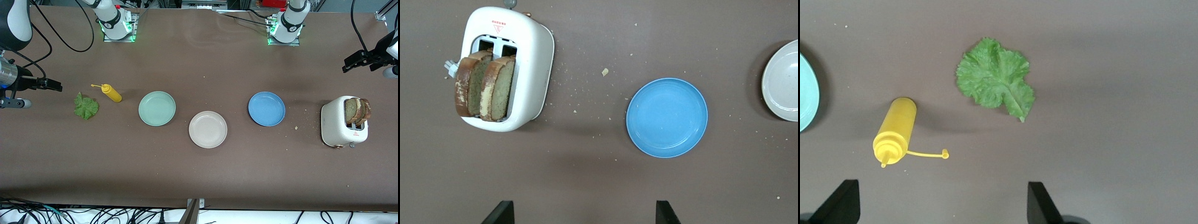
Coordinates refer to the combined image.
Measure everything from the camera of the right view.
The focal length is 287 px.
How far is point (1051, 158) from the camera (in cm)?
57.0
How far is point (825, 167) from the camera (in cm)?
56.3
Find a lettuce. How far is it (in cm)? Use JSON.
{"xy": [996, 76], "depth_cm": 49.6}
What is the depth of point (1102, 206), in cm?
61.6
